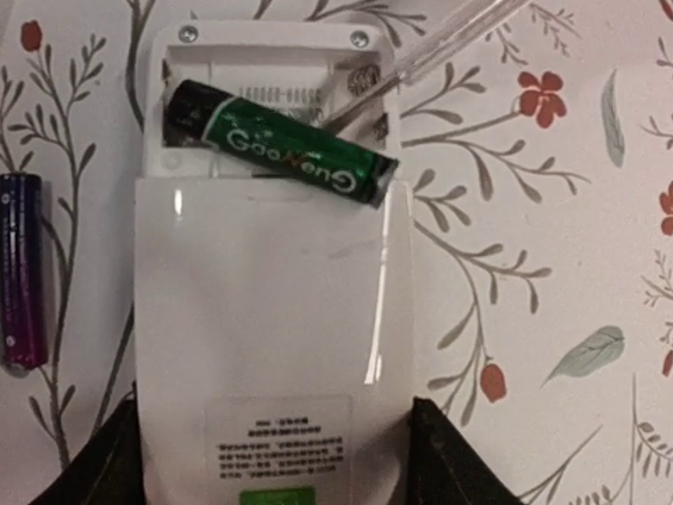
### How should I move — left/right, up/down — so the gripper aims at the purple battery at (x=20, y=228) (cm)?
5.6 centimeters to the left and 3.8 centimeters up

